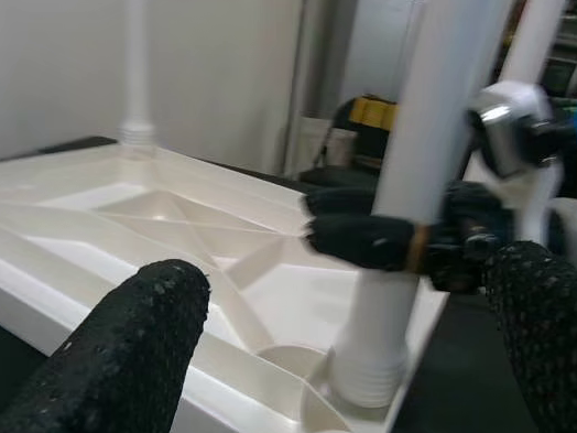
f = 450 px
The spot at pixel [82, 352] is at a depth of 6 cm.
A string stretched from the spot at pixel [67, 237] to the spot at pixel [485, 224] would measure 35 cm.
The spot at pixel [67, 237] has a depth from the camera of 41 cm.
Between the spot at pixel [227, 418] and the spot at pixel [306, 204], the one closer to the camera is the spot at pixel [227, 418].
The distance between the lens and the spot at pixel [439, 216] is 23 cm.
